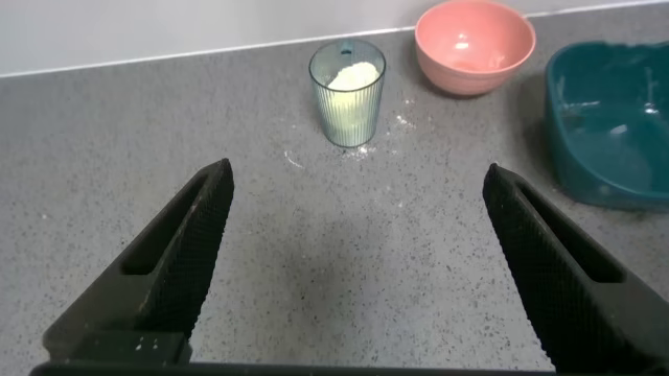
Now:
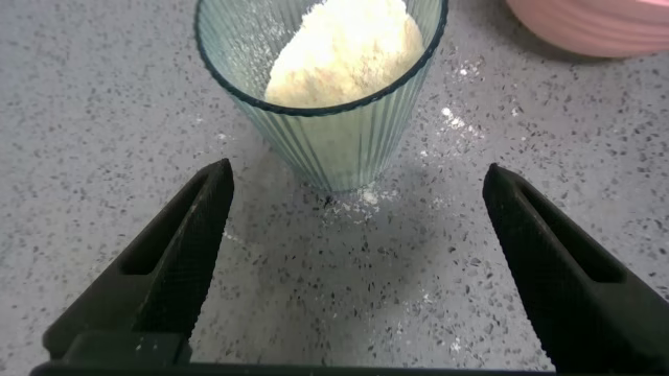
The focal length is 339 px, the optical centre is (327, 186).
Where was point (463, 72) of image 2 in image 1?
[407, 102]
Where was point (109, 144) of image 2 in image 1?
[237, 128]
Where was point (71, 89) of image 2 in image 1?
[217, 105]
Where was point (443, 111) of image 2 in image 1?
[397, 117]
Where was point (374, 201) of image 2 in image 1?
[365, 151]
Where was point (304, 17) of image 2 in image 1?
[339, 72]
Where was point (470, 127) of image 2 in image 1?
[409, 123]
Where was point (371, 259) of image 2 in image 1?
[363, 173]
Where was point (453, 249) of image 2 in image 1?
[399, 169]
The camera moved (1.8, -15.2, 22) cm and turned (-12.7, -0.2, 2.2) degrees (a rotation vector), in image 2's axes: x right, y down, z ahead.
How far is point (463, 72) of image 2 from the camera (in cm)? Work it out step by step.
Match in image 1: (407, 102)
Lens distortion: small
Corrected for the turn = (407, 102) rotated by (12.7, 0.2, -2.2) degrees = (410, 13)
Shift in y = 13 - 72 = -59 px
Pixels from centre = 13 - 186 = -173 px
Depth = (focal length * move down - pixels from centre * move ahead) / shift = (339 * (-15.2) - (-173) * 22) / (-59) = (-5152.8 - (-3806)) / (-59) = -1346.8 / (-59) = 22.8 cm
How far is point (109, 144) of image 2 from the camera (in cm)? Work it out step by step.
Match in image 1: (237, 128)
Lens distortion: small
Corrected for the turn = (237, 128) rotated by (12.7, 0.2, -2.2) degrees = (229, 50)
Shift in x = 229 - 109 = 120 px
Pixels from centre = 229 - 327 = -98 px
Depth = (focal length * move right - pixels from centre * move ahead) / shift = (339 * 1.8 - (-98) * 22) / 120 = (610.2 - (-2156)) / 120 = 2766.2 / 120 = 23.1 cm
